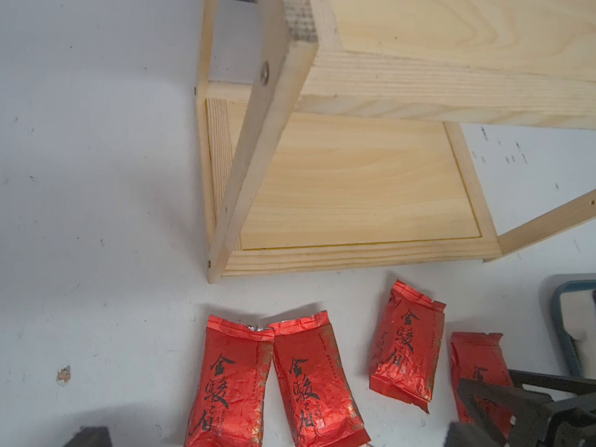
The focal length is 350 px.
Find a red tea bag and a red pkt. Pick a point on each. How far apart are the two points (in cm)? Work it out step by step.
Red tea bag: at (408, 337), depth ≈ 30.3 cm
Red pkt: at (225, 418), depth ≈ 25.0 cm
Gap in the image plane ≈ 15.6 cm
Depth gap = 30.3 - 25.0 = 5.3 cm
Distance = √(gap in the image plane² + depth gap²) = √(15.6² + 5.3²) = 16.5 cm
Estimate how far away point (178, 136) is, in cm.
34.5
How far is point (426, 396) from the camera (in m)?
0.296
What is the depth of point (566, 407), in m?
0.230
